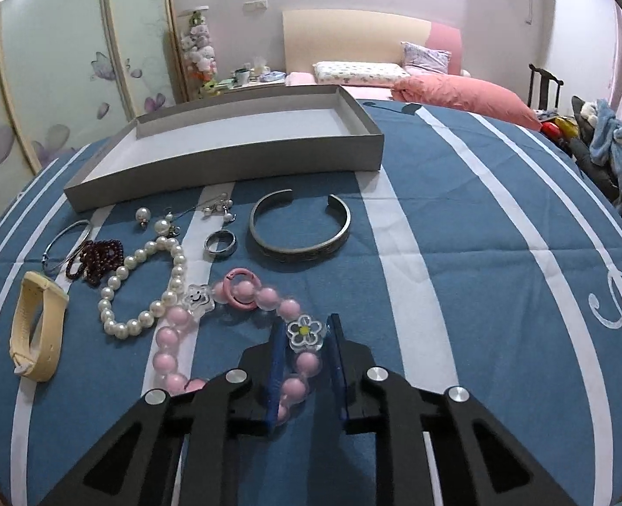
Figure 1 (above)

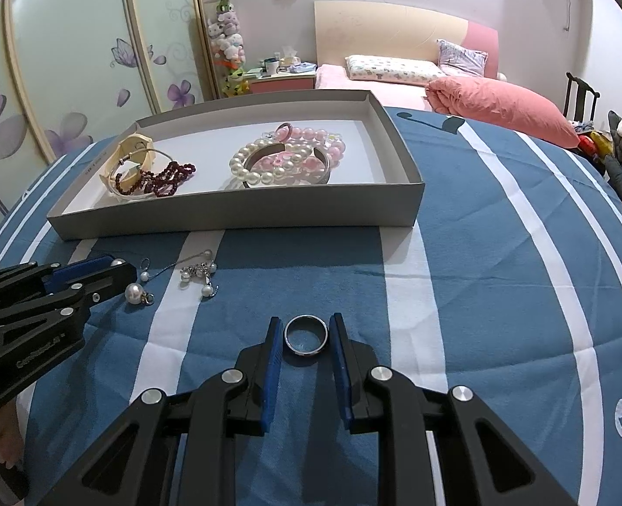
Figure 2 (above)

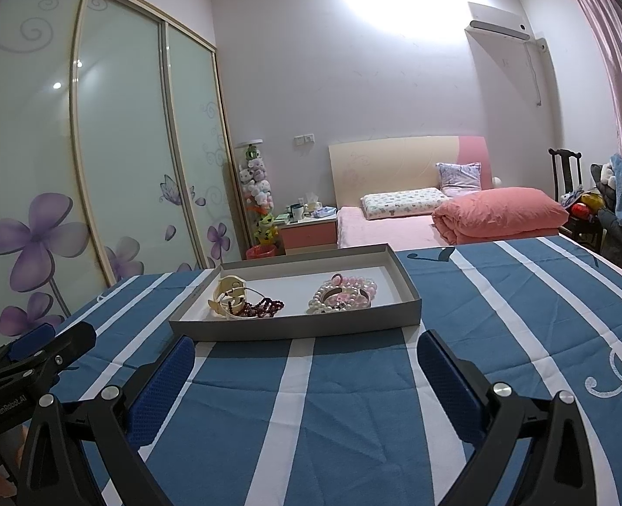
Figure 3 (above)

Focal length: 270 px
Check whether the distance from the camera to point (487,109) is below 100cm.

No

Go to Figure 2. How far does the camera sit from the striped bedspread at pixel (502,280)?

13.8cm

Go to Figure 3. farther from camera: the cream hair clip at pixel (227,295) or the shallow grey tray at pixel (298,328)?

The cream hair clip

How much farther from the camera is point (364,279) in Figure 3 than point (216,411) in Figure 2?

35.0cm

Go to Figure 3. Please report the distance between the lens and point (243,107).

213.6cm

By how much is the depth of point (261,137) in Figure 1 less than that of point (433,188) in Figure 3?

176.9cm

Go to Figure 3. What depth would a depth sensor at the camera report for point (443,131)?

200.8cm

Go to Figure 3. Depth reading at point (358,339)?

29.3cm

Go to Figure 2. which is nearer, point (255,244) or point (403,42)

Point (255,244)

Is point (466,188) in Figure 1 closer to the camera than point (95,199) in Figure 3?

Yes

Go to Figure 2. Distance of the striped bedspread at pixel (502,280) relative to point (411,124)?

22.7cm

